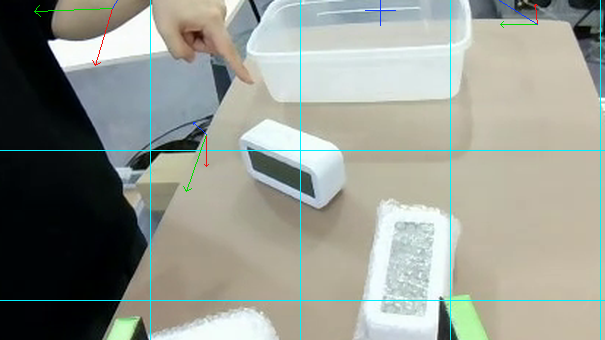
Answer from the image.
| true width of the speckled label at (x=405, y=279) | 1.6 in |
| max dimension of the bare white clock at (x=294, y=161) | 5.5 in |
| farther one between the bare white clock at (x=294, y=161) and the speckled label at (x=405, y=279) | the bare white clock |
